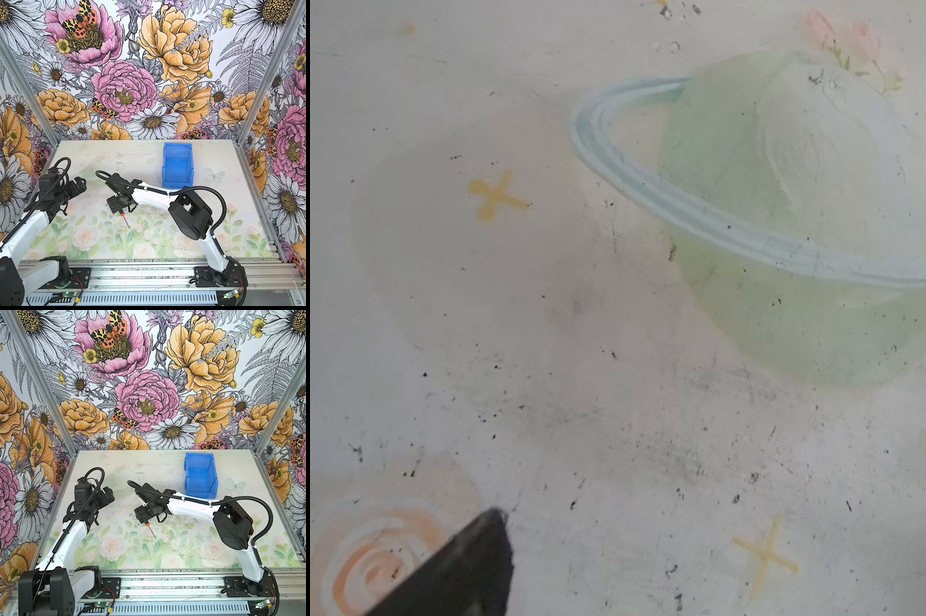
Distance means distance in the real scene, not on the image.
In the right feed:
1. What distance separates pixel (385, 277) from pixel (711, 584)? Reply in plain English.
Close to 17.3cm.
2. Estimate depth: pixel (840, 425). Reply in plain English.
Close to 23.7cm.
3. How far is pixel (385, 277) from me, looking through this camera? Reply in plain English.
It's roughly 22.7cm from the lens.
4. For this image, is the camera closer to pixel (711, 584) or not, when compared with pixel (809, 115)? Answer yes or no.
yes
5. Is pixel (423, 431) less than 50cm from the camera? Answer yes or no.
yes
6. What's the range from the camera to pixel (443, 597)? Reply in plain English.
Somewhere near 8.7cm.
7. Determine the distance from pixel (840, 425) to pixel (443, 597). Reply in plain English.
Around 20.2cm.
